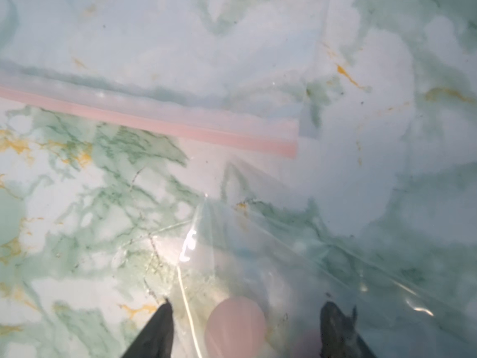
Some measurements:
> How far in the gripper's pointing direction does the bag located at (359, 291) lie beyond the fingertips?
about 0.9 inches
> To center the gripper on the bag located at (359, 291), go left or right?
right
